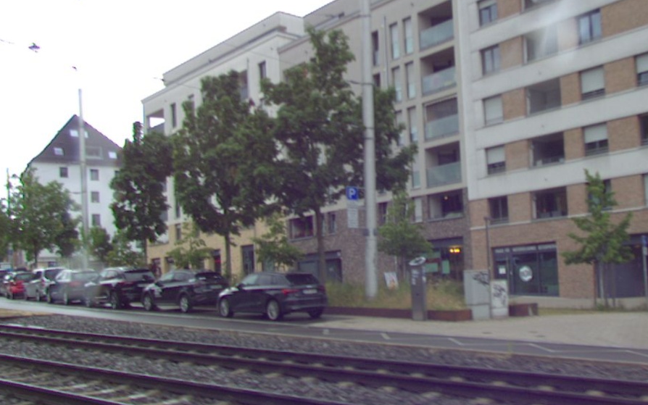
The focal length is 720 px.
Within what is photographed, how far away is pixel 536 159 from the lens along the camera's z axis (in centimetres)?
4004

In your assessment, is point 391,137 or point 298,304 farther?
point 391,137

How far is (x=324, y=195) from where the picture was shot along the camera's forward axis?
2372 cm

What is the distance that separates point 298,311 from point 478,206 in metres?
23.6

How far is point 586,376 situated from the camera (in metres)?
9.38

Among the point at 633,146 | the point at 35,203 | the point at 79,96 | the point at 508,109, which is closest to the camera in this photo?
the point at 633,146

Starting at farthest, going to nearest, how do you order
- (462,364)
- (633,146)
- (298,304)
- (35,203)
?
(35,203)
(633,146)
(298,304)
(462,364)

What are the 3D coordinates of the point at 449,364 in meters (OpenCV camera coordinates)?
(1.90, 2.36, 10.68)

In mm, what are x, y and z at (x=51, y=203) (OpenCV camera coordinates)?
(-20331, 187, 56025)

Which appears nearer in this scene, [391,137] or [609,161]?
[391,137]

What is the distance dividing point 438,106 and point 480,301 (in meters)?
28.3

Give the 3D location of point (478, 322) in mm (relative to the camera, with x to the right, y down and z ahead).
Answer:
(4185, 3174, 19219)

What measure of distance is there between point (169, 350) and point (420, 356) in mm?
4944

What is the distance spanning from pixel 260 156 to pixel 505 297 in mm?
11066

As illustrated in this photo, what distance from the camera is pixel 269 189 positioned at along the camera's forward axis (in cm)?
2429

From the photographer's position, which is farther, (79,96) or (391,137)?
(79,96)

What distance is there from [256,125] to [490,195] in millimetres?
20081

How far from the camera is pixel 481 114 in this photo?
4250cm

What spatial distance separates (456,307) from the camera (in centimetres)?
1982

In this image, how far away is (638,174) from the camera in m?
34.6

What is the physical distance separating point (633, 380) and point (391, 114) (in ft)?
55.5

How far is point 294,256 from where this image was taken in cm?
4579

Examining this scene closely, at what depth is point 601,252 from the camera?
28.2 meters
